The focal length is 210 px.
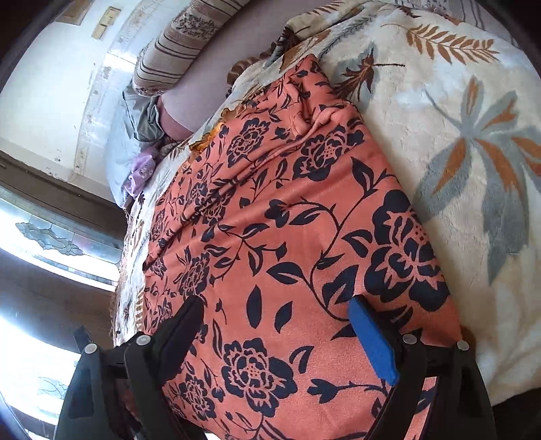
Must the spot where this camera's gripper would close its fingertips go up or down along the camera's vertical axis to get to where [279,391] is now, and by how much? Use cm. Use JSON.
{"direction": "down", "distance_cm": 7.6}

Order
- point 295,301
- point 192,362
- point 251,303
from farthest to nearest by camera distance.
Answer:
point 192,362 > point 251,303 > point 295,301

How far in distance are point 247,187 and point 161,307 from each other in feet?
0.794

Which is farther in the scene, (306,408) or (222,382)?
(222,382)

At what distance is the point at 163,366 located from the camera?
0.203 ft

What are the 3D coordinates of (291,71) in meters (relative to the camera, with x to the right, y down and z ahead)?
(0.026, -0.251, 0.239)

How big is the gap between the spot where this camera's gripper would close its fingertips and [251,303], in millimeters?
45

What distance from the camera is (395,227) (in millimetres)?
105

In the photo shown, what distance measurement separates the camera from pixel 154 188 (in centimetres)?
65.3

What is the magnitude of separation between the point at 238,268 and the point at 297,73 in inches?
10.79

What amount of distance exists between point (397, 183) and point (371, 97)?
11.7 centimetres

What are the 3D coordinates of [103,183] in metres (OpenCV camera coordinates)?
(-1.197, -0.381, 1.054)

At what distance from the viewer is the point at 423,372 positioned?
48 millimetres

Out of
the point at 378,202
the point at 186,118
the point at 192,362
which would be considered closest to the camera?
the point at 378,202

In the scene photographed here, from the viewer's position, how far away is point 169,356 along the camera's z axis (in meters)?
0.067

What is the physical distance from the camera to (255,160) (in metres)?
0.229

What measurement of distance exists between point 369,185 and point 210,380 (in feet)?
0.739

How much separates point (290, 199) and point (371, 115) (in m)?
0.112

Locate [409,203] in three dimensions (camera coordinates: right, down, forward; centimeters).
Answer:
(8.1, -2.1, 10.4)

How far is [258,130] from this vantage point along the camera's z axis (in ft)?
0.802

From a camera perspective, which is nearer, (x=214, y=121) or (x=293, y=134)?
(x=293, y=134)

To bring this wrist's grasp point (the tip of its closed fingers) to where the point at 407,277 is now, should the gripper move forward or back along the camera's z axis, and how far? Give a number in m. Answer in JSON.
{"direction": "back", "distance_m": 0.034}

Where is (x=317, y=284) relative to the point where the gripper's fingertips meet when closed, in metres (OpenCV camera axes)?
(0.028, -0.006, 0.005)

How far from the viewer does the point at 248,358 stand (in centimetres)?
14.8

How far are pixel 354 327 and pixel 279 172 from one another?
16.1 centimetres

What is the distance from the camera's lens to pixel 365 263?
11.5cm
